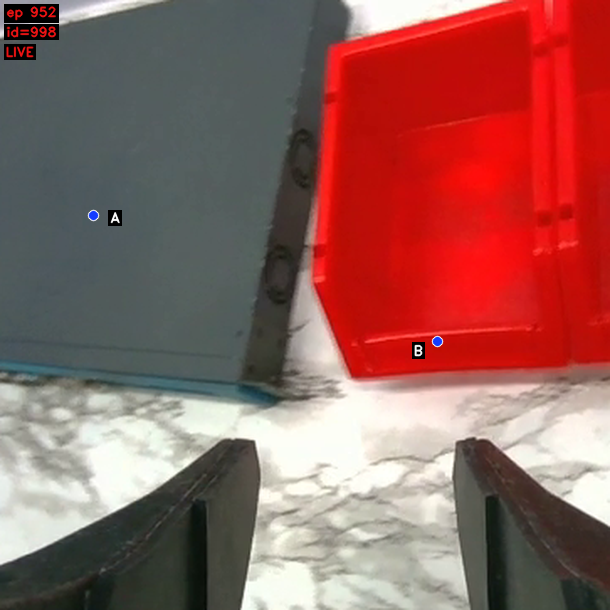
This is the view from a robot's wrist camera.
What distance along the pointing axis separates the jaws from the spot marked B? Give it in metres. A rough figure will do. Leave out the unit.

0.15

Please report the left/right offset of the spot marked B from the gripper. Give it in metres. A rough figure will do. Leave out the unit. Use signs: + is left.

-0.04

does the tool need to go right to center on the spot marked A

no

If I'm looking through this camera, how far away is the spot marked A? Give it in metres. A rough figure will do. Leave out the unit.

0.47

